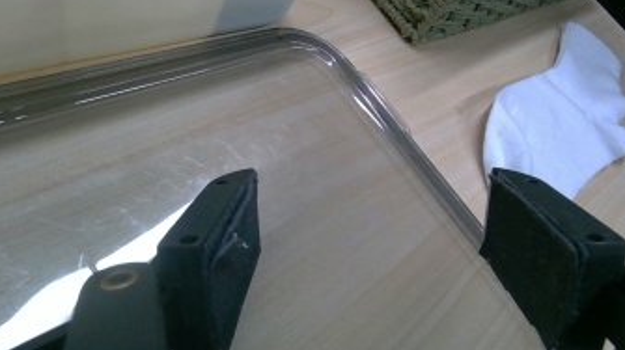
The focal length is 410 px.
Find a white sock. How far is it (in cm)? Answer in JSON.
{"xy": [556, 136], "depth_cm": 27.0}
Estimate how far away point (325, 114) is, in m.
0.186
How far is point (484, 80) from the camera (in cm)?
27.0
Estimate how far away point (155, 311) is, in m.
0.058
